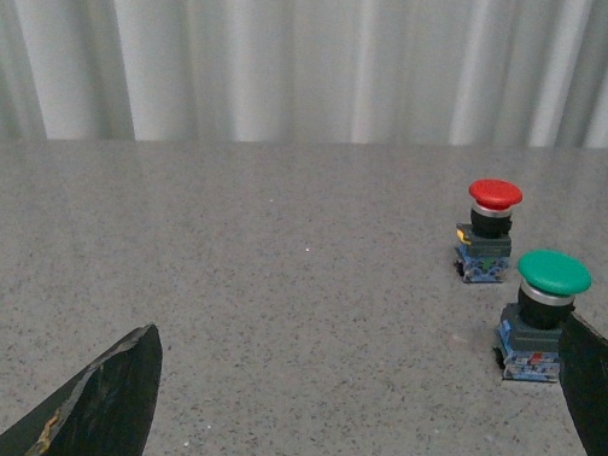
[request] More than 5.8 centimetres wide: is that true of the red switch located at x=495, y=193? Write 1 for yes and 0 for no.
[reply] 0
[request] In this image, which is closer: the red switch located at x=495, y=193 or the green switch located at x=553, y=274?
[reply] green switch
